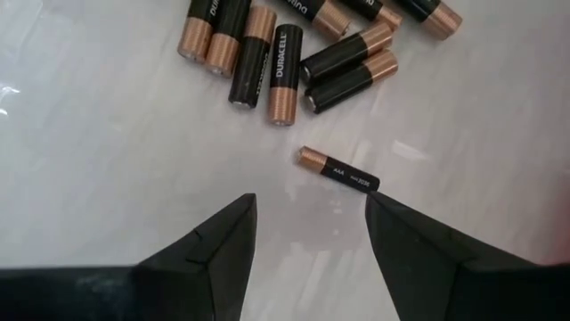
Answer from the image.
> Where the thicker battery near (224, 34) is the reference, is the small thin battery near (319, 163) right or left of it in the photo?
right
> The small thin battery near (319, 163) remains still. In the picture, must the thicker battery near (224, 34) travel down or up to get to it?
down
